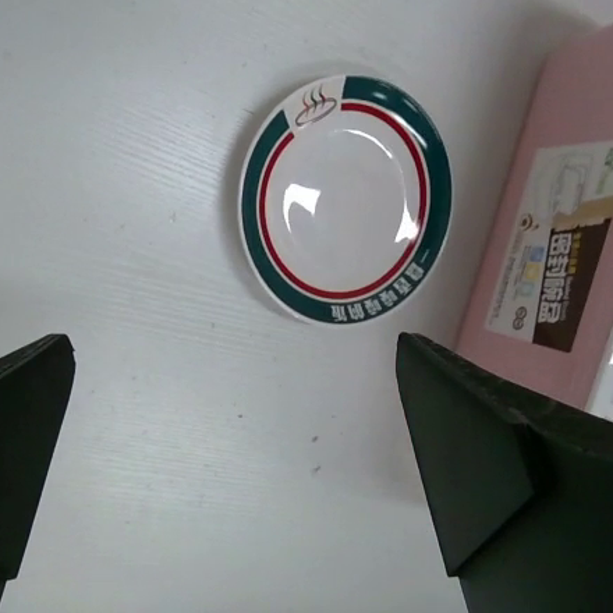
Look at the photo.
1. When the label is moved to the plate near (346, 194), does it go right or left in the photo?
left
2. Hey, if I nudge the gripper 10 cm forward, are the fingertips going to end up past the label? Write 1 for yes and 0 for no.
0
